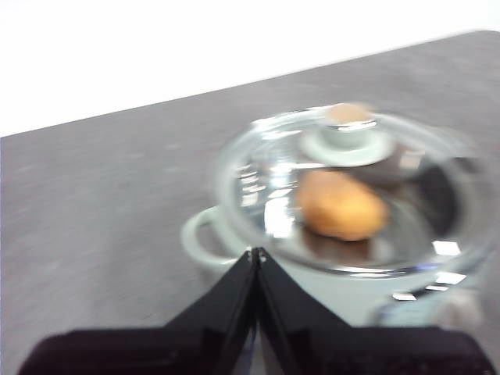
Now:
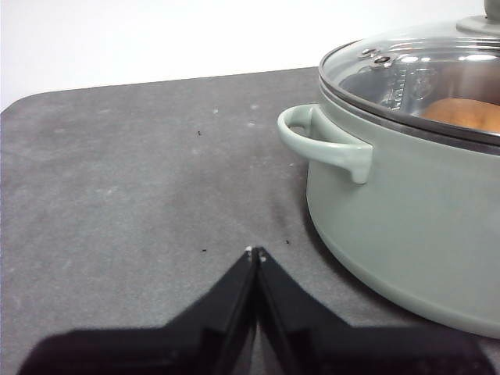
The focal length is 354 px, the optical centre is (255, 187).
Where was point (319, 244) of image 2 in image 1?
hidden
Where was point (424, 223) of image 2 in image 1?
hidden
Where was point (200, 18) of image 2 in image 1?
[107, 58]
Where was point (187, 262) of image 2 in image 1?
hidden
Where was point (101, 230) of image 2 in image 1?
[51, 312]
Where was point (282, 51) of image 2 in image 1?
[193, 77]
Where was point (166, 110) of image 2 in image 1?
[88, 160]
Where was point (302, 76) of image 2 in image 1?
[215, 102]
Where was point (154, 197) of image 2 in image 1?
[92, 267]
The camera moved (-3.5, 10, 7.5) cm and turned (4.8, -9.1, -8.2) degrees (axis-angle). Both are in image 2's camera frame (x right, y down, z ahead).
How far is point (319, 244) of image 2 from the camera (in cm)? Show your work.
Same point in image 1: hidden, so can't triangulate
Depth by eye: about 30.6 cm
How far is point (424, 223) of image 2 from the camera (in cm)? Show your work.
Same point in image 1: hidden, so can't triangulate
Depth by eye: about 19.1 cm
